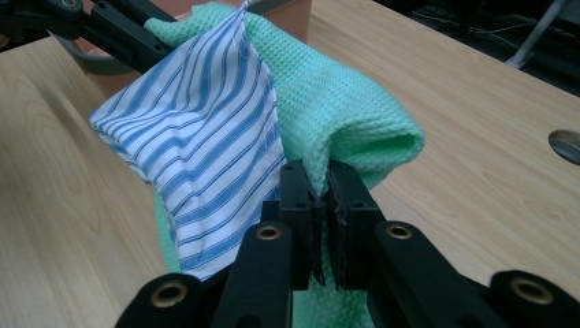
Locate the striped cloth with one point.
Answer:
[199, 144]

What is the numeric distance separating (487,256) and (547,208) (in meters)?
0.082

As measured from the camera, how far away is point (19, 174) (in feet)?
0.891

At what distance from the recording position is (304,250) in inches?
3.01

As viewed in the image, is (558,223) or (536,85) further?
(536,85)

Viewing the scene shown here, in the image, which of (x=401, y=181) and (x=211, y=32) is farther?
(x=401, y=181)

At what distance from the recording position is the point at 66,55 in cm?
37.7

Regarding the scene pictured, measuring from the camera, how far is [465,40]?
1.583 meters

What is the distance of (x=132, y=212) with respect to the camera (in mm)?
251

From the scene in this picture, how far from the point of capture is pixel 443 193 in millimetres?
267

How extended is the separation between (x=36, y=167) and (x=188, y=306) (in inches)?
12.43

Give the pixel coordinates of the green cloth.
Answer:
(342,103)

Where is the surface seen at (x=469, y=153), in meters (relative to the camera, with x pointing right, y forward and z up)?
(0.179, 0.294, 0.010)

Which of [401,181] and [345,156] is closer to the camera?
[345,156]

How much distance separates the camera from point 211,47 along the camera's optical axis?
0.116 m

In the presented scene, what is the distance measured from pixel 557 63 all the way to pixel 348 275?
1925mm

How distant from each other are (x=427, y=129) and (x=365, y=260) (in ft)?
0.905

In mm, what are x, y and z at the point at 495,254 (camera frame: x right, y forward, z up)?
(164, 235, -73)

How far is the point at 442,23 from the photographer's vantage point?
1.682 metres
